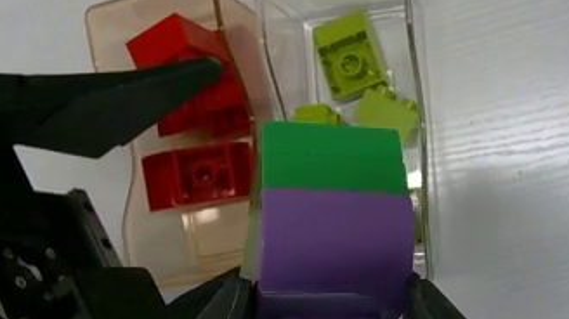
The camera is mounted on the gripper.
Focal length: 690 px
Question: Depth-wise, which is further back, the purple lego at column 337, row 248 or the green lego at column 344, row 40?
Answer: green lego

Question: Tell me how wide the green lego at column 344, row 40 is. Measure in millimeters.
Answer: 34

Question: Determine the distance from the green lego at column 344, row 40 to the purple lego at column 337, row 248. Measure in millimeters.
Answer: 266

